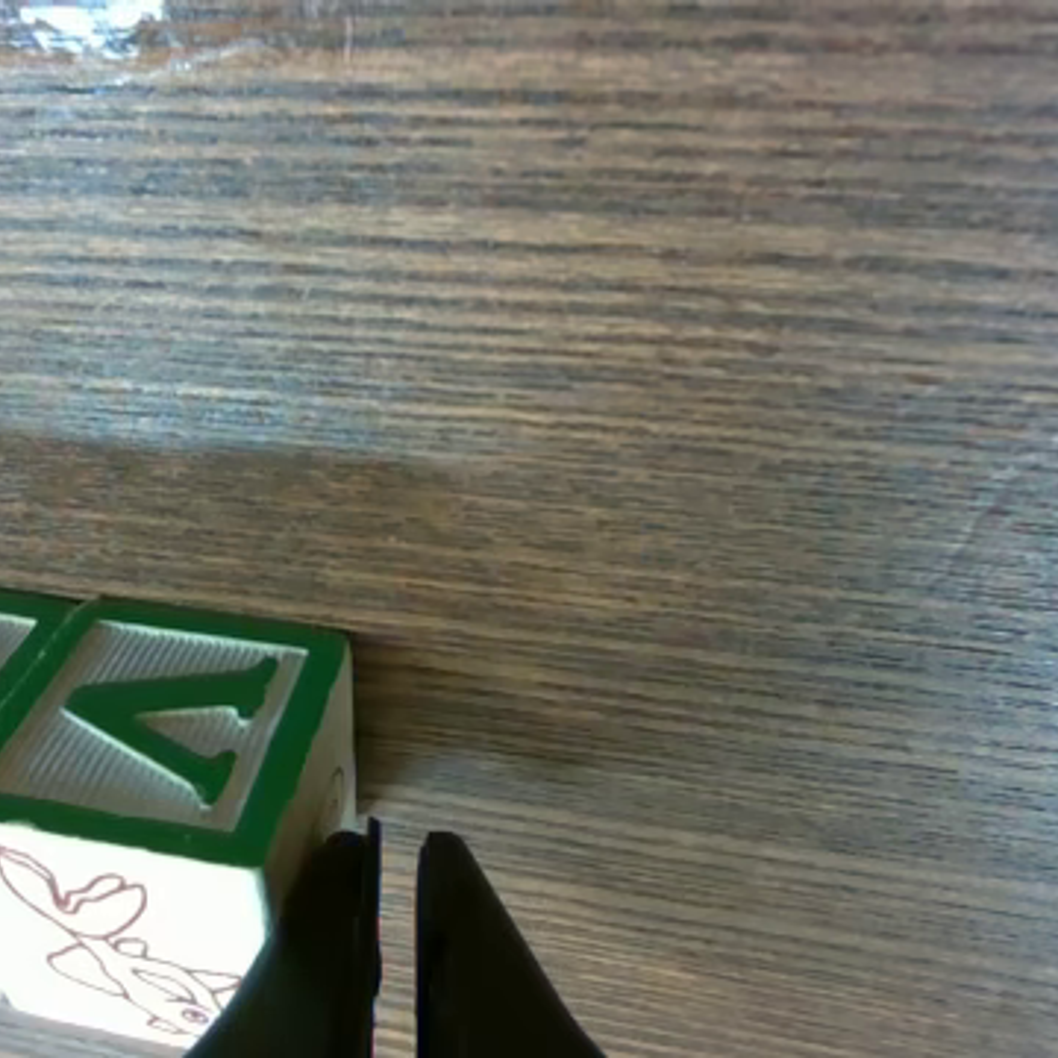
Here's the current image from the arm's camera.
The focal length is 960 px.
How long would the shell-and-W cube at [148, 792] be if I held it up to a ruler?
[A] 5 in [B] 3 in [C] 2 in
C
